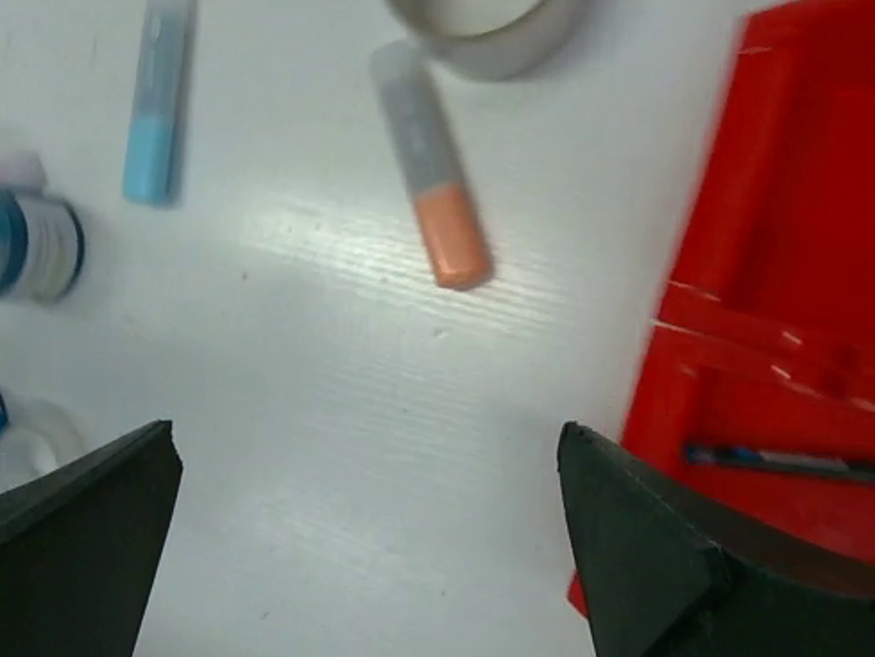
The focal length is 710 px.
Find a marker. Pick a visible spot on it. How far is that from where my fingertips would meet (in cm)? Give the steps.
Where the fingertips would meet: at (365, 439), depth ≈ 14.9 cm
Marker: at (446, 221), depth ≈ 31.5 cm
Forward = object depth - fingertip depth = 31.5 - 14.9 = 16.6 cm
Right of the fingertips ≈ 3.0 cm
Down from the fingertips ≈ -7.6 cm
Straight-line distance = √(forward² + right² + down²) = √(16.6² + 3.0² + (-7.6)²) = 18.5 cm
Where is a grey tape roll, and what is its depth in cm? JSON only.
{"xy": [498, 54], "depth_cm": 29.3}
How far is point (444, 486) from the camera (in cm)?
33.7
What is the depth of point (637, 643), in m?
0.101
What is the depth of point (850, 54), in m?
0.244
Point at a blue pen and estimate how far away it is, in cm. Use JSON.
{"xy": [169, 22], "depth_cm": 36.7}
